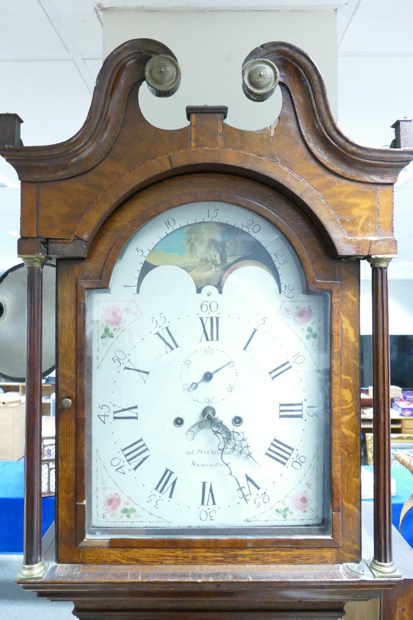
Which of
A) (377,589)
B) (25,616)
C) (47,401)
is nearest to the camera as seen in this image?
(377,589)

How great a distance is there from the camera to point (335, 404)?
0.72 metres

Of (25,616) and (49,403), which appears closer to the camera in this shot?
(25,616)

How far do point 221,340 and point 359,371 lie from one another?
21 centimetres

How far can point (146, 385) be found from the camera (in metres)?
0.74

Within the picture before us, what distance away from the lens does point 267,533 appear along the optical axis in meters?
0.71

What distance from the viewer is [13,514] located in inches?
95.9

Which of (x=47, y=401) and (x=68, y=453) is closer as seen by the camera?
(x=68, y=453)

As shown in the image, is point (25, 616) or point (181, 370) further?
point (25, 616)

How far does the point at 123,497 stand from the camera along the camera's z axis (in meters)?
0.72

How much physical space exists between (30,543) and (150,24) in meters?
0.92

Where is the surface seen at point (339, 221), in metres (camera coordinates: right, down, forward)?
(0.19, -0.13, 0.70)

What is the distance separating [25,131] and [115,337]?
1.21 m

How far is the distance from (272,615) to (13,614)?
7.51 ft

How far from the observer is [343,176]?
703mm

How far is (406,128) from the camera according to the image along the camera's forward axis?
0.71 meters

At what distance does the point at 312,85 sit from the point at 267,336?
1.23 ft

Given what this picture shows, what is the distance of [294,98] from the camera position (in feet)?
2.28

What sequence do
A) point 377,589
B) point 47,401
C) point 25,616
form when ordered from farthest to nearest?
point 47,401
point 25,616
point 377,589

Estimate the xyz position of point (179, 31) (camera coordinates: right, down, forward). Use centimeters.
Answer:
(-5, -54, 92)

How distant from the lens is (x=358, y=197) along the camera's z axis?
71 centimetres

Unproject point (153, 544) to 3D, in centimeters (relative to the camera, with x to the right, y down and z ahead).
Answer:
(-8, 34, 70)

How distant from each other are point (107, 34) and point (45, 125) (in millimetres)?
732
